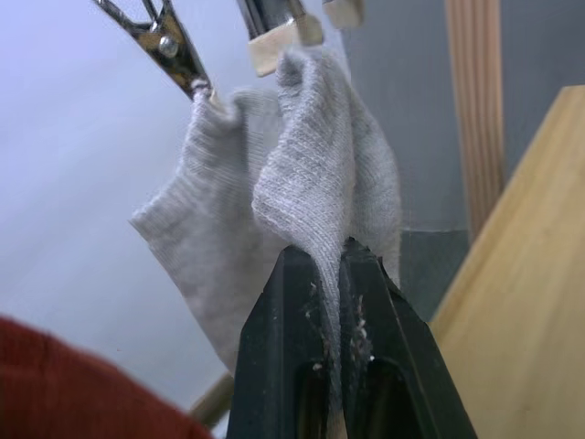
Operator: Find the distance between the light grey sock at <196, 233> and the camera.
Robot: Approximately 4.3 in.
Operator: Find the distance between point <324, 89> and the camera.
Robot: Approximately 3.6 in.
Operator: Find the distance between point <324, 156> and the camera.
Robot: Approximately 3.6 in.
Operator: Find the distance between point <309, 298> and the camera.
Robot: Approximately 2.7 in.
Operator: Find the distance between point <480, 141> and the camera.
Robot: Approximately 15.8 in.
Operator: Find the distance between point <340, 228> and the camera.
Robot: Approximately 3.3 in.
